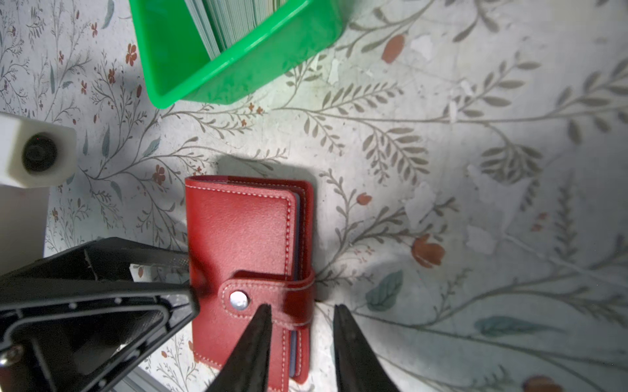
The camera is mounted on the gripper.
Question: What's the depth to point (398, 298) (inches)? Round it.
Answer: 4 in

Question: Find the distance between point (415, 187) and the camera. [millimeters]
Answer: 91 mm

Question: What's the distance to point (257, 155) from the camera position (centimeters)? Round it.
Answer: 13 cm

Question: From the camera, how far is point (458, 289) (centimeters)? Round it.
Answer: 9 cm

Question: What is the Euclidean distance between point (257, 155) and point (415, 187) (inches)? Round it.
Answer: 3 in

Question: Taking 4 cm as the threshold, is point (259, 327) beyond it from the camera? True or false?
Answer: True

